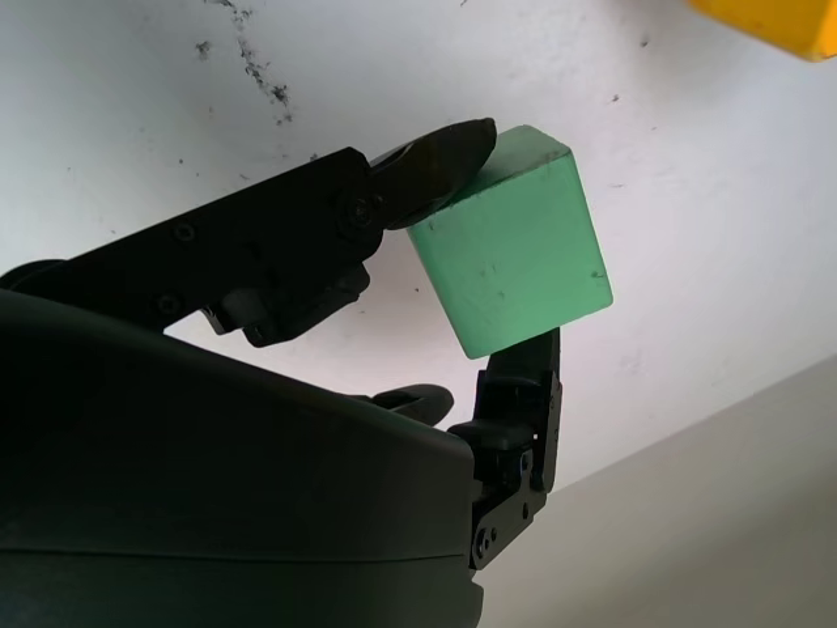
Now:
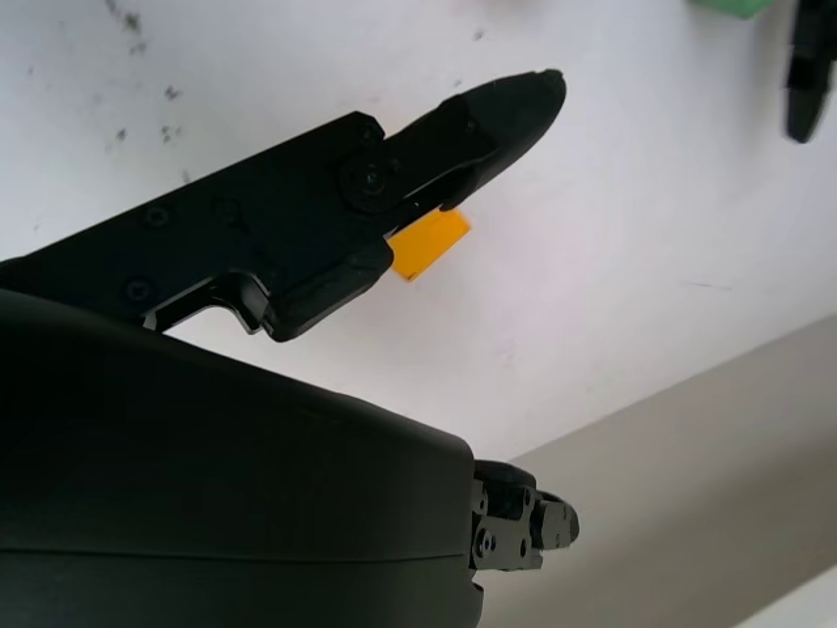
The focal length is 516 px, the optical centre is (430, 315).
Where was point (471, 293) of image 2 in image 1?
[608, 310]
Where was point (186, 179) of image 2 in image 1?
hidden
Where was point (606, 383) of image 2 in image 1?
[736, 377]
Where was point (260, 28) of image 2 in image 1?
[411, 76]
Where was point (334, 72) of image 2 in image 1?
[486, 110]
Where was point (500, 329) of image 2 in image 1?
[633, 340]
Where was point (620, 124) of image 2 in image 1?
[795, 114]
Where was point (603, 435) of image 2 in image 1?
[728, 427]
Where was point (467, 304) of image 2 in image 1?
[602, 320]
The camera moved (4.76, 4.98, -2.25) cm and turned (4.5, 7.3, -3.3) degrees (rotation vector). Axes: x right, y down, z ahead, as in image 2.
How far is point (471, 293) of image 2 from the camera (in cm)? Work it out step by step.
Same point in image 1: (608, 310)
Lens distortion: small
With the camera's turn undone = (608, 310) rotated by (-4.5, -7.3, 3.3) degrees = (536, 358)
Disparity in x = 536 - 471 = 65 px
Pixels from centre = 536 - 430 = 106 px
Depth = (focal length · move right - pixels from centre · move ahead) / disparity = (516 · 4.76 - 106 · (-2.25)) / 65 = (2456.16 - (-238.5)) / 65 = 2694.66 / 65 = 41.5 cm
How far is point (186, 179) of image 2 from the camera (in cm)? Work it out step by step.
Same point in image 1: hidden, so can't triangulate
Depth by eye ≈ 26.0 cm
